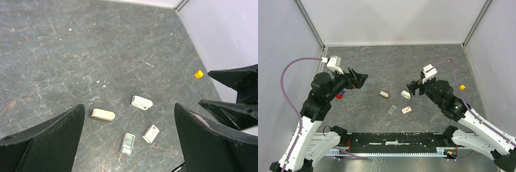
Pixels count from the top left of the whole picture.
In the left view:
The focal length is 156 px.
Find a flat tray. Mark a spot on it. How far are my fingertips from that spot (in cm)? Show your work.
Where the fingertips would meet: at (128, 106), depth ≈ 14.9 cm
Flat tray: at (127, 143), depth ≈ 46.5 cm
Forward = object depth - fingertip depth = 46.5 - 14.9 = 31.6 cm
Right of the fingertips ≈ -0.7 cm
Down from the fingertips ≈ 14.9 cm
Distance = √(forward² + right² + down²) = √(31.6² + (-0.7)² + 14.9²) = 34.9 cm
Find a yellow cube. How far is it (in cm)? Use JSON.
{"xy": [198, 74], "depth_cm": 73.7}
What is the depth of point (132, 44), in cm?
62.9
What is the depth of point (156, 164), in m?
0.491
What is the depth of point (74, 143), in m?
0.121
